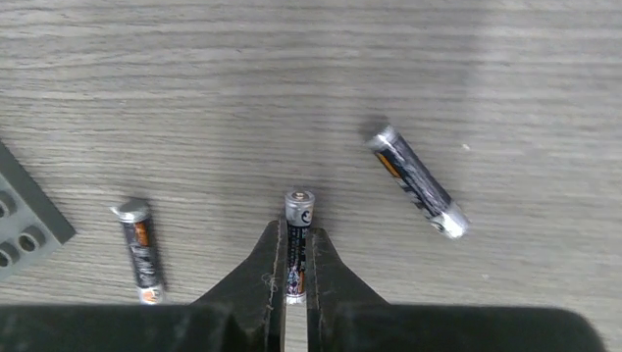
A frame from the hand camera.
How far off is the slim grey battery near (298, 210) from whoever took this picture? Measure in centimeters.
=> 13.8 centimeters, roughly.
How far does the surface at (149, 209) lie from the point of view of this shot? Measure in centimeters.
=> Around 15.6 centimeters.
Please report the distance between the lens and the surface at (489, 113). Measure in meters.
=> 0.128 meters from the camera.
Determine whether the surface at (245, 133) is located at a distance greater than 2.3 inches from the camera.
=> yes
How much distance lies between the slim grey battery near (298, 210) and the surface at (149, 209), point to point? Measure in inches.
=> roughly 2.3 inches
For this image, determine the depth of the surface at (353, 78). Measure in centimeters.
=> That's 12.9 centimeters.
